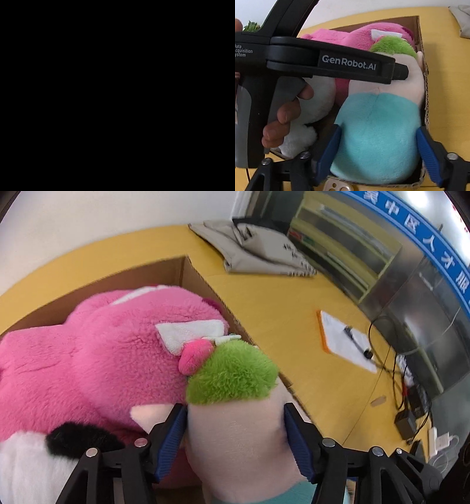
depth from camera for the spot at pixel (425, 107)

approximately 12.1 centimeters

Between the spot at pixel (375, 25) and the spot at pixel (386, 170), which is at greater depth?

the spot at pixel (375, 25)

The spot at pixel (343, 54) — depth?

approximately 8.1 centimeters

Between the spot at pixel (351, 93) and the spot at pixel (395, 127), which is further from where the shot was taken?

the spot at pixel (351, 93)

